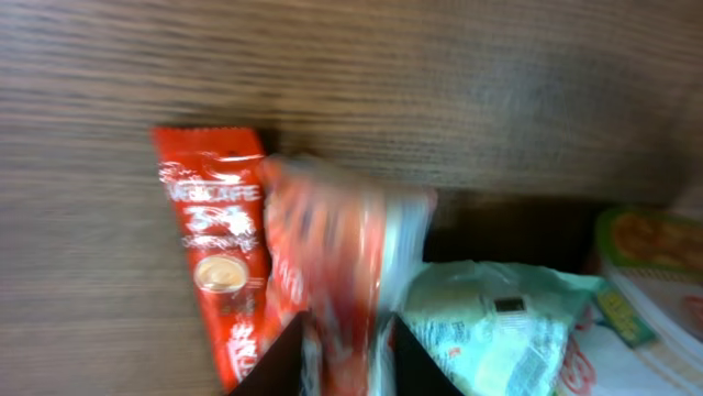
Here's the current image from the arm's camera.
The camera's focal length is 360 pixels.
* **the green snack packet at (491, 312) distance (gripper tips):** 60 millimeters
